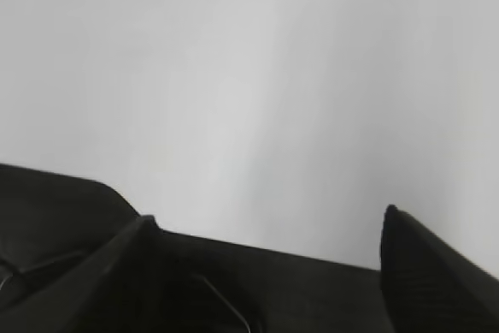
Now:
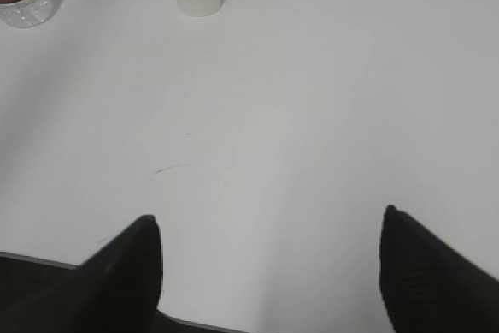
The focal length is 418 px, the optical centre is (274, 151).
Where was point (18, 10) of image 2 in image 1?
out of view
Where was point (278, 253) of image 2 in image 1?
[282, 166]
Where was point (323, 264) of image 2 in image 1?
[333, 177]
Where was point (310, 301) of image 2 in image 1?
[317, 218]
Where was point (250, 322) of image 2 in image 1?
[253, 239]
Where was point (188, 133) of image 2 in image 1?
[171, 13]
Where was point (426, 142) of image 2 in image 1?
[467, 27]
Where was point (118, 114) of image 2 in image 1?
out of view
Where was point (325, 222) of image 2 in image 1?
[337, 129]
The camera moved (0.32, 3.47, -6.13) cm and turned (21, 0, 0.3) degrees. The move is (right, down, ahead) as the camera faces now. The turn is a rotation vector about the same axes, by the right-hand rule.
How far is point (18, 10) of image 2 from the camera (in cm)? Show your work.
In image 1: out of view, so can't triangulate
Depth: about 46.9 cm
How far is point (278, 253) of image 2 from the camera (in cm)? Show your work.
In image 1: (282, 166)
Lens distortion: small
Corrected for the turn = (282, 166) rotated by (-21, 0, -0.3) degrees = (283, 329)
Shift in y = 329 - 253 = 76 px
Pixels from centre = 329 - 151 = 178 px
Depth = (focal length * move down - pixels from centre * move ahead) / shift = (418 * 3.47 - 178 * (-6.13)) / 76 = (1450.46 - (-1091.14)) / 76 = 2541.6 / 76 = 33.4 cm
